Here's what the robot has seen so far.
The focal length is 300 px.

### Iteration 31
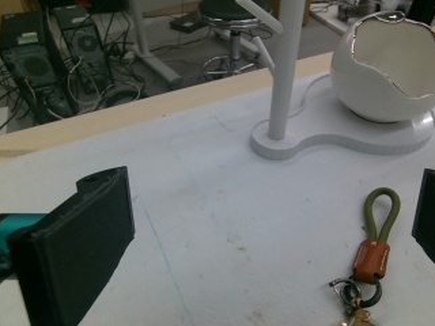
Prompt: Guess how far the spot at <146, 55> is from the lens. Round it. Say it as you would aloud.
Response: one hundred seventy-eight centimetres

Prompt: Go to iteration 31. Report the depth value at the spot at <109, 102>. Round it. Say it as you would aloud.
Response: one hundred fifty-one centimetres

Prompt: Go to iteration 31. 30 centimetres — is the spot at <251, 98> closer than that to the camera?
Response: no


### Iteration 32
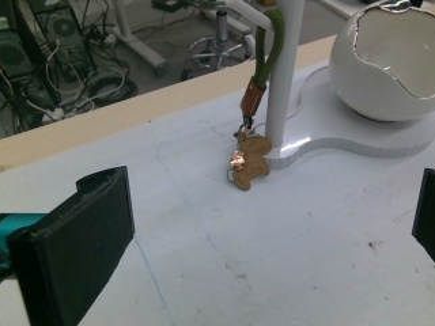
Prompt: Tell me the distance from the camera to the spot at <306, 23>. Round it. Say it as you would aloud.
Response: one hundred ninety-nine centimetres

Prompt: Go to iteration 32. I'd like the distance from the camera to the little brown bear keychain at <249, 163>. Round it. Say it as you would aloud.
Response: twenty-nine centimetres

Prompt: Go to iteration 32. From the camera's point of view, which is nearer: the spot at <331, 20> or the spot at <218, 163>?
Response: the spot at <218, 163>

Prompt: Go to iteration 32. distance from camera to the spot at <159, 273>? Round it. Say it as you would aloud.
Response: twenty-three centimetres

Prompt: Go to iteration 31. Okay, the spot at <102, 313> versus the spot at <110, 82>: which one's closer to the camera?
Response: the spot at <102, 313>

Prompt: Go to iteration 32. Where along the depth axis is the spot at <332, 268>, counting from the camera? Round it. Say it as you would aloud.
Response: twenty-three centimetres

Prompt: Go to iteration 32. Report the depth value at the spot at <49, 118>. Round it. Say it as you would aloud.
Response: one hundred thirty centimetres

